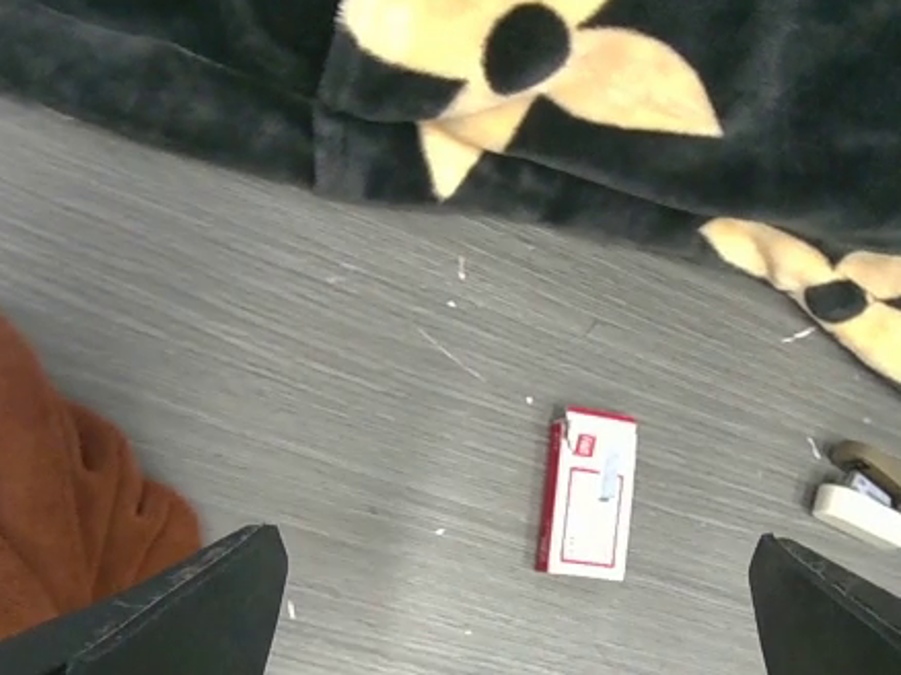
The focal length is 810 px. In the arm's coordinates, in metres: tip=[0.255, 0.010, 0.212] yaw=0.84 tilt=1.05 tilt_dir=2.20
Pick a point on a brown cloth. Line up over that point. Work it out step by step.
Brown cloth: pixel (17, 515)
Where the gripper would land: (355, 550)
Error right in the image: about -0.113 m
Error up in the image: about 0.009 m
Image right, in the arm's axes = (cos(yaw), sin(yaw)) = (cos(0.84), sin(0.84)) = (0.667, 0.745)
Image up, in the arm's axes = (-sin(yaw), cos(yaw)) = (-0.745, 0.667)
Move = error right * image right + error up * image up = -0.113 * (0.667, 0.745) + 0.009 * (-0.745, 0.667) = (-0.082, -0.078) m
Target = tip + move = (0.255, 0.010) + (-0.082, -0.078) = (0.173, -0.068) m
Length of the move = sqrt((-0.082)^2 + (-0.078)^2) = 0.113 m
Already lined up (within 0.02 m)? 0.113 >= 0.02, so no
